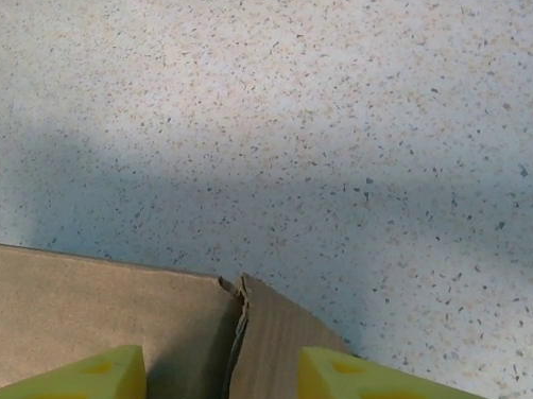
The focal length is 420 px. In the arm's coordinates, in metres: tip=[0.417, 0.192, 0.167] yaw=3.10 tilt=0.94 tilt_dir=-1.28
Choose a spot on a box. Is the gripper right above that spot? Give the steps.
Box: at (33, 294)
Spot straight below the gripper: (221, 367)
Error right in the image: about -0.061 m
Error up in the image: about 0.022 m
Image right, in the arm's axes = (cos(yaw), sin(yaw)) = (cos(3.10), sin(3.10)) = (-0.999, 0.042)
Image up, in the arm's axes = (-sin(yaw), cos(yaw)) = (-0.042, -0.999)
Move = error right * image right + error up * image up = -0.061 * (-0.999, 0.042) + 0.022 * (-0.042, -0.999) = (0.060, -0.025) m
Target = tip + move = (0.417, 0.192) + (0.060, -0.025) = (0.477, 0.167) m
Distance to move = sqrt(0.060^2 + (-0.025)^2) = 0.065 m
Lined up (within 0.02 m)? 0.065 >= 0.02, so no
